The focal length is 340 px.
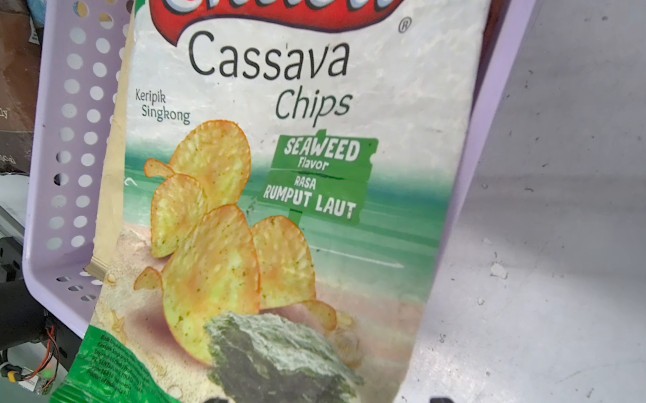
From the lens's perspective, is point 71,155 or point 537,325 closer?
point 537,325

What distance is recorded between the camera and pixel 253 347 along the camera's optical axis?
0.466 feet

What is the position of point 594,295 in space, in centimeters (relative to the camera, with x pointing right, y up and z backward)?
(13.1, -4.2, -15.7)

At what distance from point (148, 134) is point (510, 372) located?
0.229m

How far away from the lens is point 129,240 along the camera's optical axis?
0.632 ft

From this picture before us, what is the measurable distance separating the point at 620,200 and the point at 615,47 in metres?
0.065

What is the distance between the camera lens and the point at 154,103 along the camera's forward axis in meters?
0.183

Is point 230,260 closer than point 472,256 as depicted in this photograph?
Yes

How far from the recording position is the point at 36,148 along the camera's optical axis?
0.722ft

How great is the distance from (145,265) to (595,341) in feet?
0.762

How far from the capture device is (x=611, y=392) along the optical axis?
0.153 meters

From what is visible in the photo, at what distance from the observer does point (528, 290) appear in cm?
16.9

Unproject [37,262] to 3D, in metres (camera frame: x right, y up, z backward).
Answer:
(-0.196, -0.040, -0.230)

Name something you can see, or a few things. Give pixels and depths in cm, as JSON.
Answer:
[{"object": "green bag", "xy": [276, 175], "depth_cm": 15.0}]

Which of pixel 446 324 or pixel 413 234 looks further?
pixel 446 324

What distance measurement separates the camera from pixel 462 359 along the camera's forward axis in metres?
0.182

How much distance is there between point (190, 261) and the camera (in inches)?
6.48

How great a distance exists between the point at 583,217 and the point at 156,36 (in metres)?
0.229
